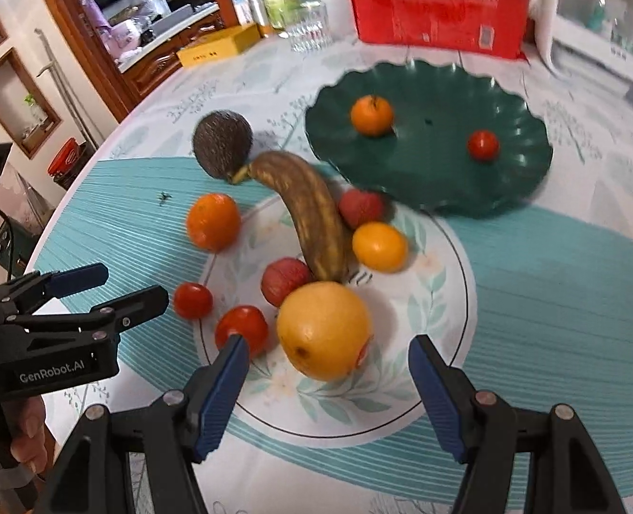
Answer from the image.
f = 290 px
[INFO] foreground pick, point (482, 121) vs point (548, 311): Point (548, 311).
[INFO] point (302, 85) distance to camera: 352 mm.
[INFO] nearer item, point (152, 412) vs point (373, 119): Point (152, 412).
